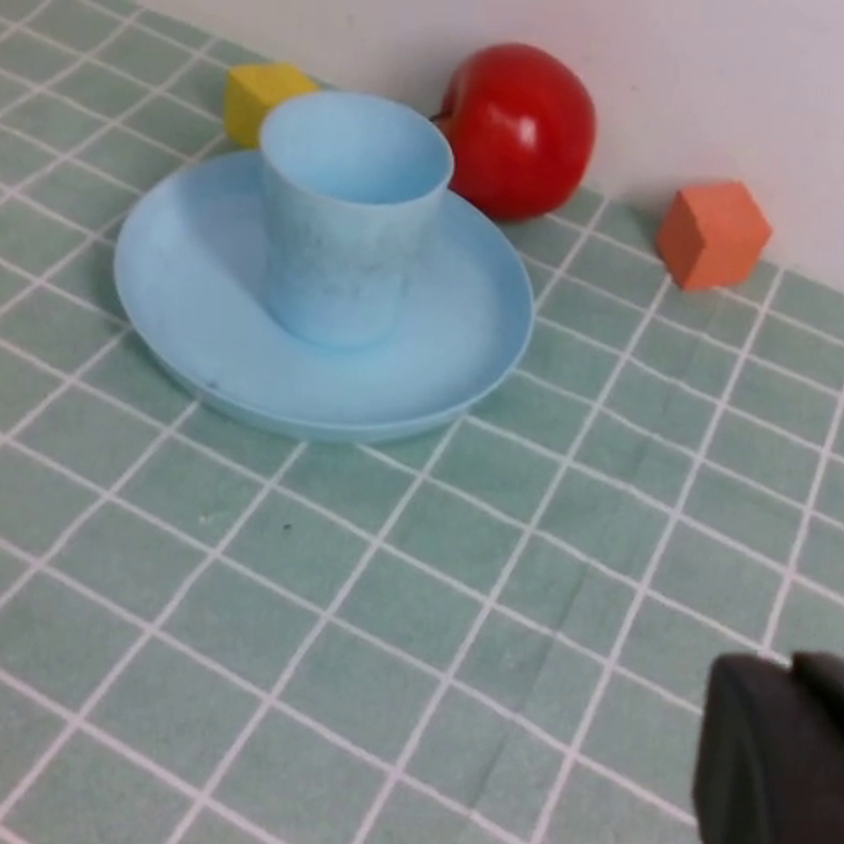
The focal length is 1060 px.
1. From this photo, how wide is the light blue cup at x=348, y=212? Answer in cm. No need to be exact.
7 cm.
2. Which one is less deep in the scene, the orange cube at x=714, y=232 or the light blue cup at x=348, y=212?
The light blue cup.
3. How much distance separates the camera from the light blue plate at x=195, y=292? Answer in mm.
483 mm.
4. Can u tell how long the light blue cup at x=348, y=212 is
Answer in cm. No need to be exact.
11 cm.
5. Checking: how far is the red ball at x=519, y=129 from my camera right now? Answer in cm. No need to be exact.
51 cm.
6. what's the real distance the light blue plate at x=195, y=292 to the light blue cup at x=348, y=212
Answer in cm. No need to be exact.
11 cm.
